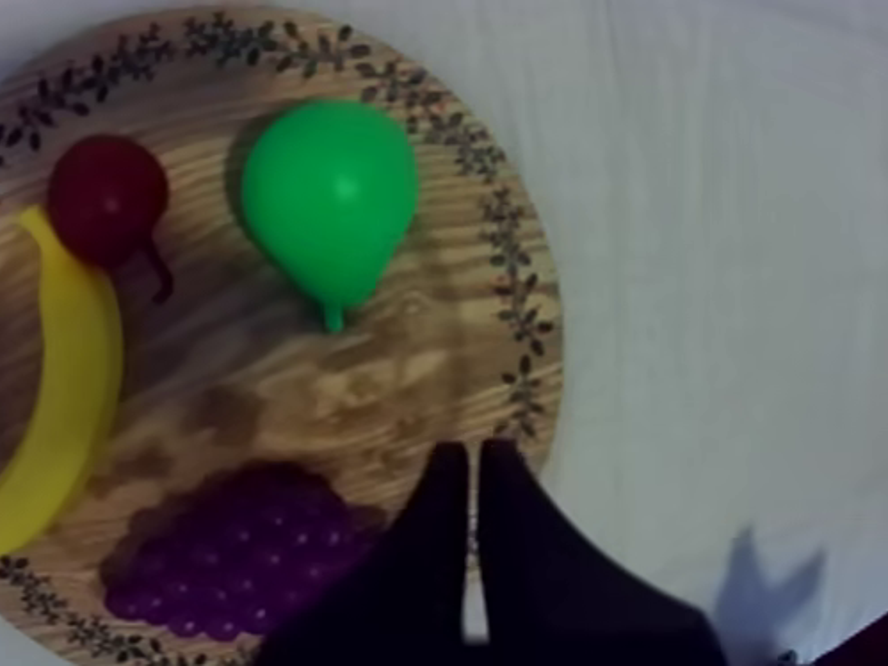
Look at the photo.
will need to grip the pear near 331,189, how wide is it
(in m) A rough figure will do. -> I'd estimate 0.07 meters.
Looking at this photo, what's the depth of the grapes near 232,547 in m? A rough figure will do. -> Close to 0.27 meters.
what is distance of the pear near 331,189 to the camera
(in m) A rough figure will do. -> 0.24 meters, roughly.
